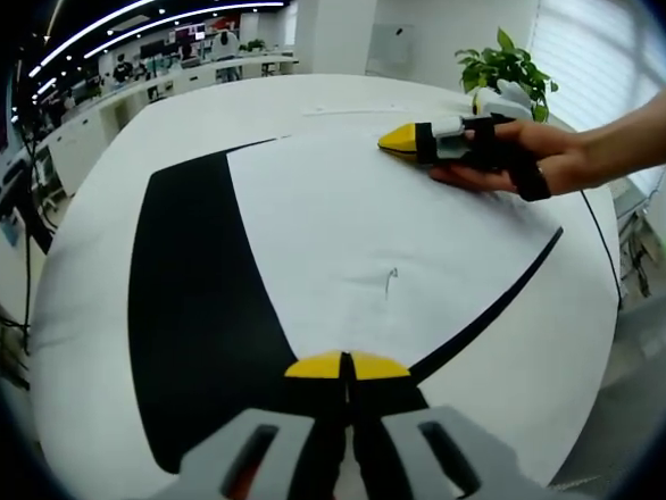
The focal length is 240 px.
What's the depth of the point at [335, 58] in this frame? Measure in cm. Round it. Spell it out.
two hundred twelve centimetres
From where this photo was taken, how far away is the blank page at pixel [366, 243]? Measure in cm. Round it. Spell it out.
eighteen centimetres
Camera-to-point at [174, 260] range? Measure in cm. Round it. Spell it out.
sixteen centimetres
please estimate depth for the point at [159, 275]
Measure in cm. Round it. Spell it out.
fifteen centimetres
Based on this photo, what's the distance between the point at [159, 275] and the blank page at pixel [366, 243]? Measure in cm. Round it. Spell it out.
sixteen centimetres
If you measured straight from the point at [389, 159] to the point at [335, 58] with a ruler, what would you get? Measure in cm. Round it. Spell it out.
two hundred eighty-one centimetres
